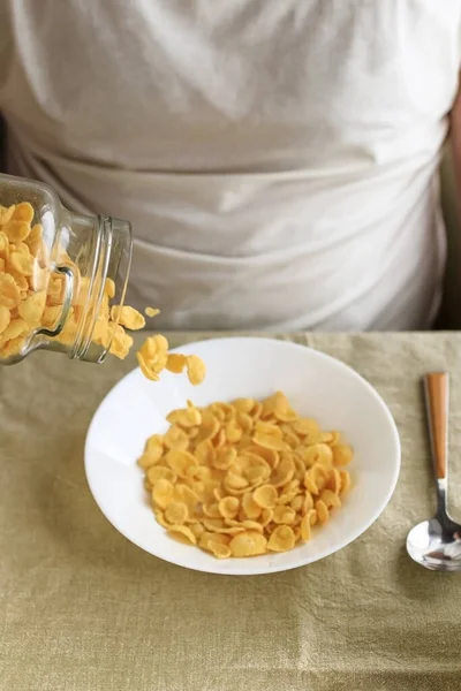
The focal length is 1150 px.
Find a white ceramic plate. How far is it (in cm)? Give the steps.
Position in the image: (226, 384)
Edges: (85, 455), (397, 432)
Apparent size = sqrt((397 - 85)^2 + (455 - 432)^2) = 313 px
True size: about 21.2 cm
Depth = focal length * true size / apparent size = 1150 * 21.2 / 313 = 77.9 cm
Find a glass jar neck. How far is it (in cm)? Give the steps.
Position in the image: (87, 282)
Edges: (74, 358), (98, 217)
Apparent size = sqrt((98 - 74)^2 + (358 - 217)^2) = 143 px
True size: about 8.7 cm
Depth = focal length * true size / apparent size = 1150 * 8.7 / 143 = 70.0 cm
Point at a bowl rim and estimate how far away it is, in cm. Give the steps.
Position in the image: (255, 559)
Edges: (91, 490), (400, 448)
Apparent size = sqrt((400 - 91)^2 + (490 - 448)^2) = 312 px
True size: about 18.8 cm
Depth = focal length * true size / apparent size = 1150 * 18.8 / 312 = 69.3 cm
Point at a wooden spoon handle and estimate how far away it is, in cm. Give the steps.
Position in the image: (438, 419)
Edges: (436, 372), (440, 479)
Apparent size = sqrt((440 - 436)^2 + (479 - 372)^2) = 107 px
True size: about 7.6 cm
Depth = focal length * true size / apparent size = 1150 * 7.6 / 107 = 81.7 cm
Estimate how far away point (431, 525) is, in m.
0.742
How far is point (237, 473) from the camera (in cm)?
76.5
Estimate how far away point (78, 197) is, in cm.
88.7
